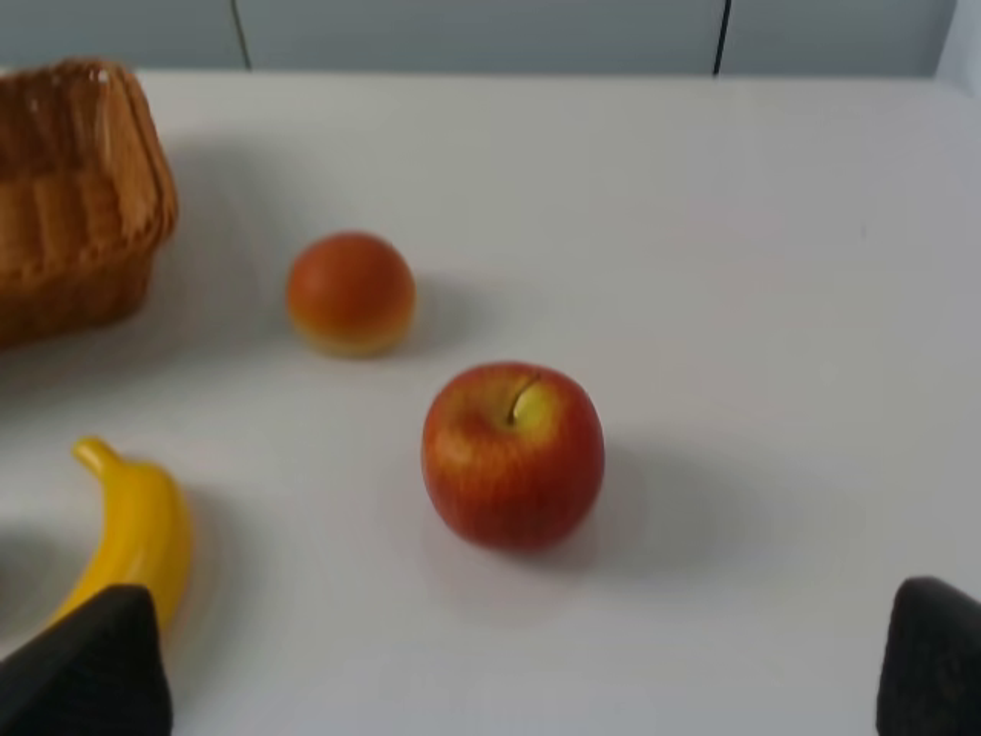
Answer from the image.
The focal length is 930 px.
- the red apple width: 7.4 cm
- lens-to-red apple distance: 36.5 cm
